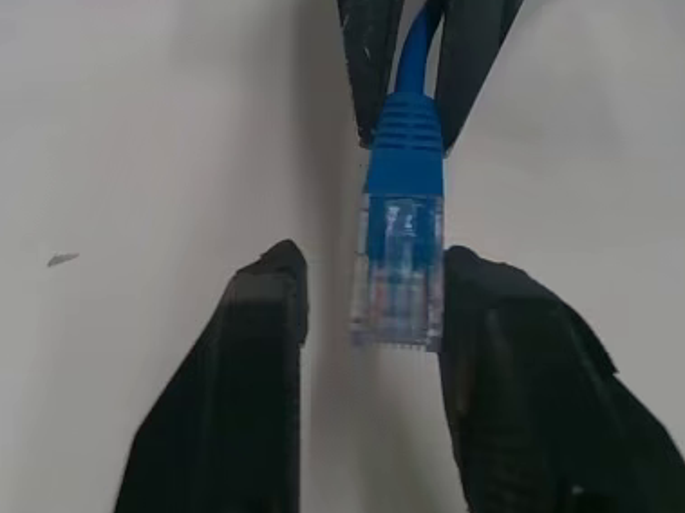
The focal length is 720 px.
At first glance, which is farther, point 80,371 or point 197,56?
point 197,56

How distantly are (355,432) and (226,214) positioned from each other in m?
0.060

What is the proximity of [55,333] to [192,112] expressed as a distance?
0.066 meters

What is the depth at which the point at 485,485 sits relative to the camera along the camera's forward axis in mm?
79

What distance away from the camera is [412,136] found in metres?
0.104

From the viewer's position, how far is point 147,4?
0.207m

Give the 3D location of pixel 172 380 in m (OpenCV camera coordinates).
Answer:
(-0.017, 0.012, 0.071)

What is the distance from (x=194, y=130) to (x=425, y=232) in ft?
0.338

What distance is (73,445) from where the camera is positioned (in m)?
0.139

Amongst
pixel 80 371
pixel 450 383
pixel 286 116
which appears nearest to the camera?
pixel 450 383

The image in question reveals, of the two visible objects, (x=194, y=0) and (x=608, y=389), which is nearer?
(x=608, y=389)

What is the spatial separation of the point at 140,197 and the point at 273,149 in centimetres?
3.5

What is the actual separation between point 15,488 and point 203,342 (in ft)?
0.268

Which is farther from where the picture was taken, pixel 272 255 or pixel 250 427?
pixel 272 255

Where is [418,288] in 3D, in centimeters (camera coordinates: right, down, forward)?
(0.9, 0.4, 9.1)

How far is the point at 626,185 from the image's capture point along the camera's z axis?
0.548 feet

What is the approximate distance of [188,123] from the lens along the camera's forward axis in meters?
0.181

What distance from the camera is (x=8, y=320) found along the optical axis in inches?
6.06

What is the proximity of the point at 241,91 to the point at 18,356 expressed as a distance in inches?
3.37

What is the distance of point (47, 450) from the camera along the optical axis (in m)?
0.139

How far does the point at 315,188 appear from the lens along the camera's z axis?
0.557 ft

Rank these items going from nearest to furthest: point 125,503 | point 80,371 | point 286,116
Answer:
point 125,503, point 80,371, point 286,116

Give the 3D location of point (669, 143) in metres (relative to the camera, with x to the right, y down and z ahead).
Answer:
(0.079, -0.027, 0.173)
